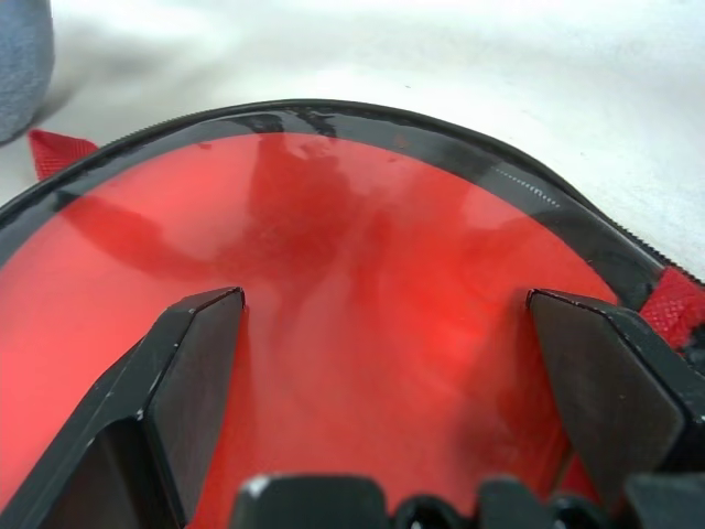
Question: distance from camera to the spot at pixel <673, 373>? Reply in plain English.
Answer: Along the camera's viewing axis, the spot at pixel <673, 373> is 6.3 cm out.

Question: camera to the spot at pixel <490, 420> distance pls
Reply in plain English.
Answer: The estimated depth of the spot at pixel <490, 420> from the camera is 9.4 cm.

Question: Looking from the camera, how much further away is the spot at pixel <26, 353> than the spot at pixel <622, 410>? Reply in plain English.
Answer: Relative to the camera, the spot at pixel <26, 353> is deeper than the spot at pixel <622, 410> by 3.1 cm.

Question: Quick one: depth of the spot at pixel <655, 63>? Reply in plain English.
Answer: The camera is separated from the spot at pixel <655, 63> by 19.1 cm.

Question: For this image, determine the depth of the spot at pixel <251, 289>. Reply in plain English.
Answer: In this image, the depth of the spot at pixel <251, 289> is roughly 11.3 cm.

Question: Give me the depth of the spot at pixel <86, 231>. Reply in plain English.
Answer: The distance between the lens and the spot at pixel <86, 231> is 12.0 cm.

